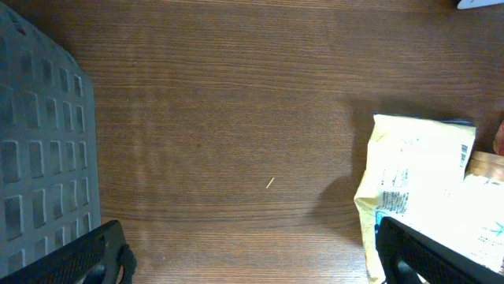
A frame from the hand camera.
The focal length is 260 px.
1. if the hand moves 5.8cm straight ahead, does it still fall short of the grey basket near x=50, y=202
yes
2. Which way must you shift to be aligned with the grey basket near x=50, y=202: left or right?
left
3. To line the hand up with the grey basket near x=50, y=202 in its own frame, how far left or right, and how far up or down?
left: 17.4cm and down: 6.9cm
